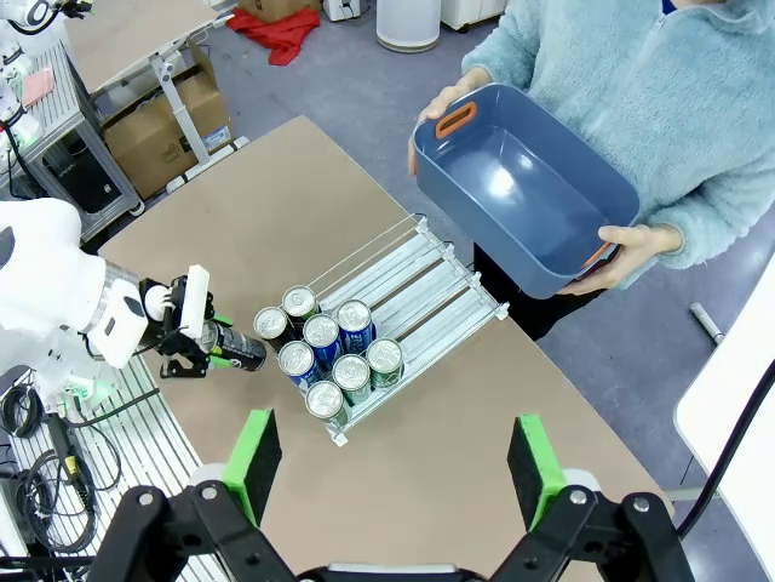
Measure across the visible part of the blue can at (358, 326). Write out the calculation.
Physical size ~ 4.5 cm
Endpoints: (342, 330), (372, 323)
Apparent size = sqrt((372 - 342)**2 + (330 - 323)**2) = 31 px
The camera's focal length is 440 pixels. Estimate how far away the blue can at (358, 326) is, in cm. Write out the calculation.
Distance = focal length * physical size / apparent size = 440 * 4.5 / 31 = 63.9 cm
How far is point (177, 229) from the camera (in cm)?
86.3
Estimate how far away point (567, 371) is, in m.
1.66
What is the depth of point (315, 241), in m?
0.84
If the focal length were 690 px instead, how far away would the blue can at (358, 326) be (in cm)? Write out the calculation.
Distance = focal length * physical size / apparent size = 690 * 4.5 / 31 = 100.2 cm
